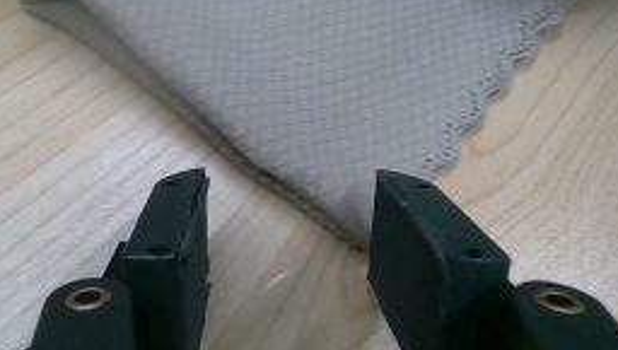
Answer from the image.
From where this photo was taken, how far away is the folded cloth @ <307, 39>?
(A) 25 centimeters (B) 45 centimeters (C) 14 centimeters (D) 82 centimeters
C
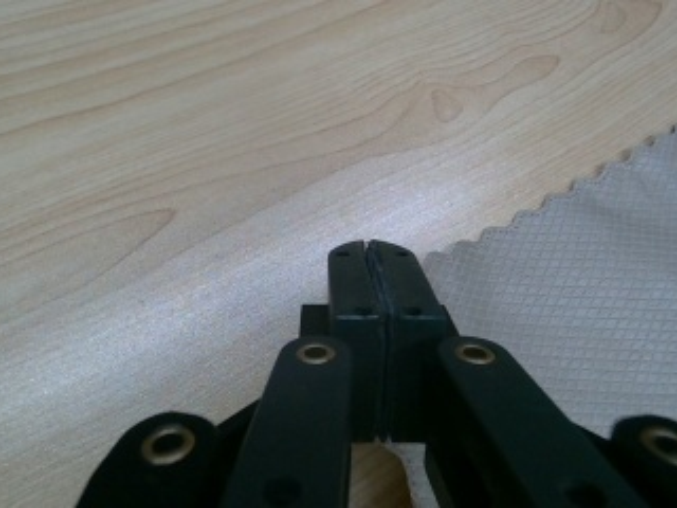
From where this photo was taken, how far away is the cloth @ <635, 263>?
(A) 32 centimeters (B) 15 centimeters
B
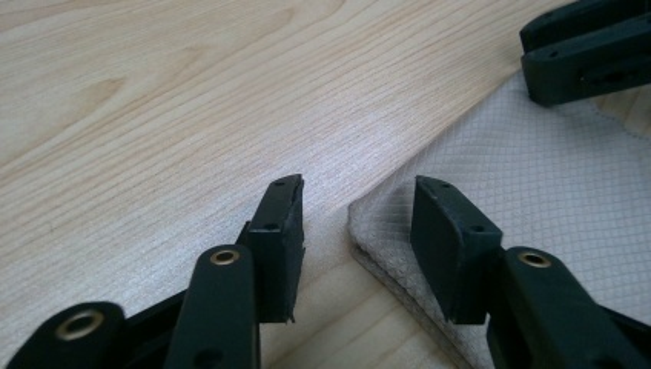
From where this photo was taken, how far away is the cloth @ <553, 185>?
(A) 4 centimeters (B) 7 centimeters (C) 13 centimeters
C
